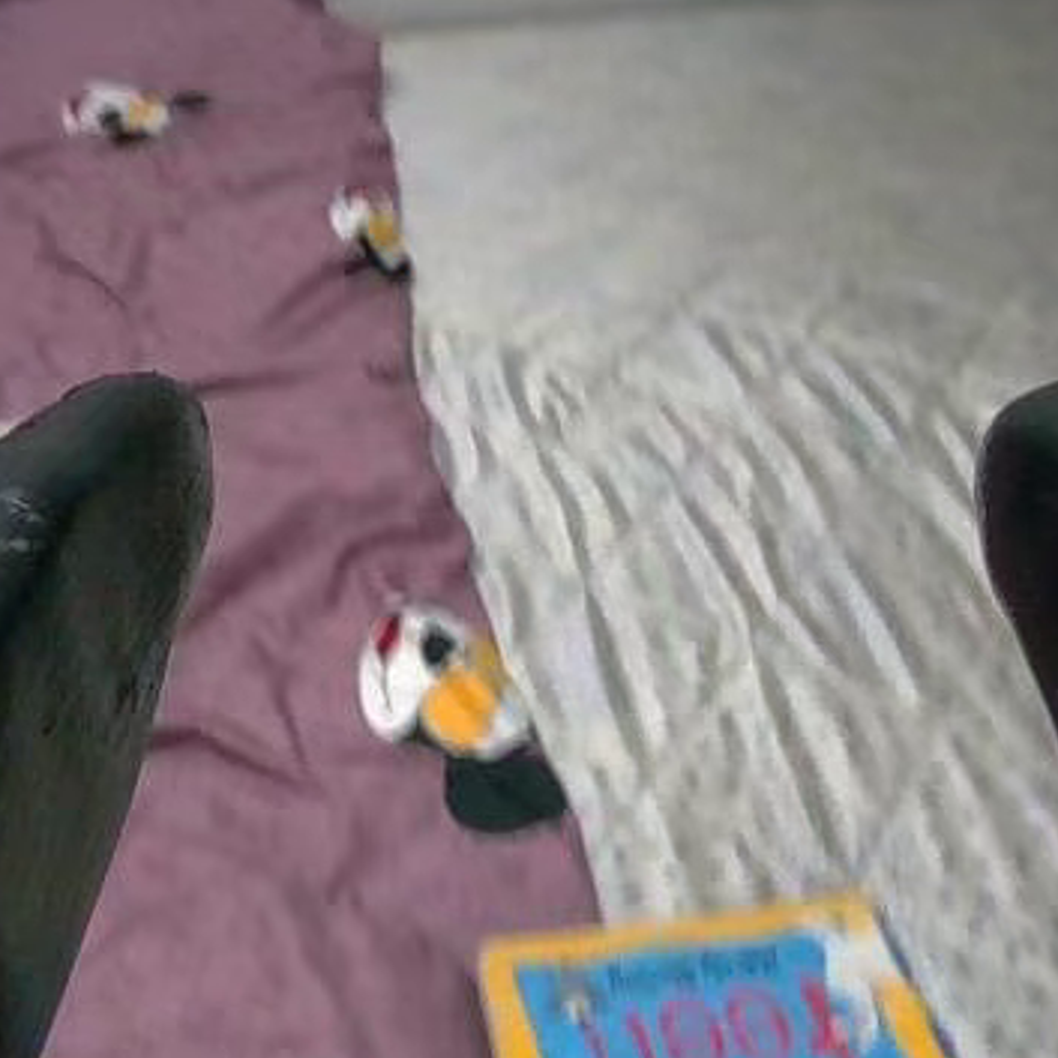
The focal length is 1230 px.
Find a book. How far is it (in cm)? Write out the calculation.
Position in the image: (789, 999)
Endpoints: (484, 995), (918, 995)
Size in the image = 918 - 484 = 434 px
Actual size: about 16.1 cm
Depth = focal length * actual size / size in the image = 1230 * 16.1 / 434 = 45.6 cm
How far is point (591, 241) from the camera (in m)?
0.956
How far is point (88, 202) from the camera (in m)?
0.965
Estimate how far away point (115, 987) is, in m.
0.414
